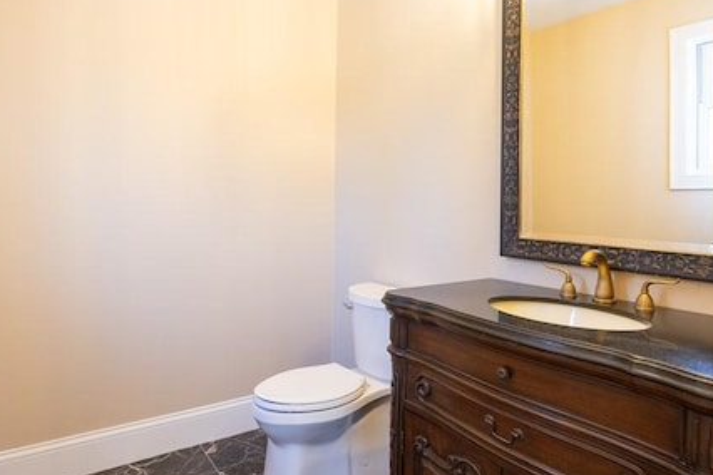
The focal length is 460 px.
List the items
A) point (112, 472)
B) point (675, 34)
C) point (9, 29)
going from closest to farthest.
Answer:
1. point (675, 34)
2. point (9, 29)
3. point (112, 472)

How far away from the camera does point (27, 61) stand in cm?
176

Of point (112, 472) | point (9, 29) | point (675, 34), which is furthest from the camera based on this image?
point (112, 472)

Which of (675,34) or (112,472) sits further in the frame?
(112,472)

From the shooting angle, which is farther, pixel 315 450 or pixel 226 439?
pixel 226 439

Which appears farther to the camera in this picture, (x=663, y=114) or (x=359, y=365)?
(x=359, y=365)

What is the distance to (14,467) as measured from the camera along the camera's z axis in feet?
6.12

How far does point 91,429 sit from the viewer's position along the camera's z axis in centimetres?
205

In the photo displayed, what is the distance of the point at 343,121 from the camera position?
8.58 feet

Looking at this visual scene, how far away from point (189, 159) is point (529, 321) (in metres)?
1.73

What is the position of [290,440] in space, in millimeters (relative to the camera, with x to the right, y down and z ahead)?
(-259, 766, 1785)

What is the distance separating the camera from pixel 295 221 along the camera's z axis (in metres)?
2.59

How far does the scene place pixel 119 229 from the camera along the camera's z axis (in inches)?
80.5

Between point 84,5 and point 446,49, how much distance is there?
159cm

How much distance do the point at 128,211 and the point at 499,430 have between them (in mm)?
1760

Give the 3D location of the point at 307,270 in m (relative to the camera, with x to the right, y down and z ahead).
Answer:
(-0.30, 0.18, 2.66)

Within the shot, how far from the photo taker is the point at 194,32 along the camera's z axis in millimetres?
2170

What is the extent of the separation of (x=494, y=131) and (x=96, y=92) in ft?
5.62

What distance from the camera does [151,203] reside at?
2.12 metres

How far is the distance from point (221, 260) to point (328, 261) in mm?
653

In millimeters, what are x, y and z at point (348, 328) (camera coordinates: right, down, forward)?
(-53, 508, 2640)

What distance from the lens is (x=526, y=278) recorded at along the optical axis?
1.72m

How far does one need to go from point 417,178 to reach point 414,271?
1.45 feet
